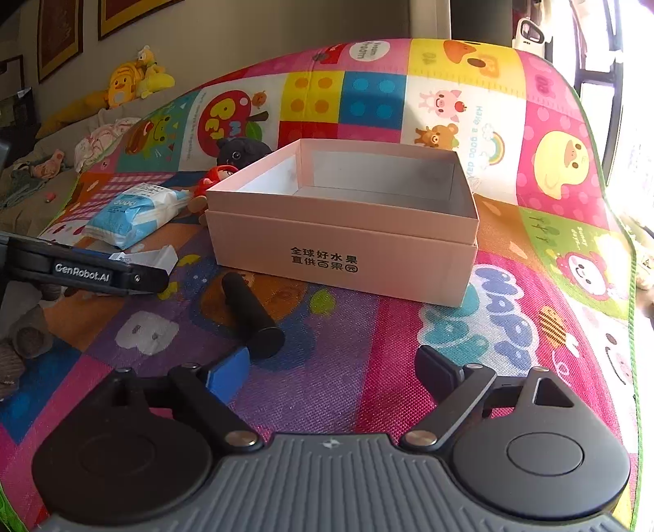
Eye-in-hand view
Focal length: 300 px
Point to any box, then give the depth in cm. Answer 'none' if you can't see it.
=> column 343, row 241, 20 cm
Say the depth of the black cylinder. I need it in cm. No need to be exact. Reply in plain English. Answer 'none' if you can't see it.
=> The camera is 18 cm from the black cylinder.
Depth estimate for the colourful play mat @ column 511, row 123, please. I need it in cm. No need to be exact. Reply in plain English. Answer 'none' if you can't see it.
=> Roughly 38 cm.
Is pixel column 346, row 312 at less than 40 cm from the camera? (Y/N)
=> Y
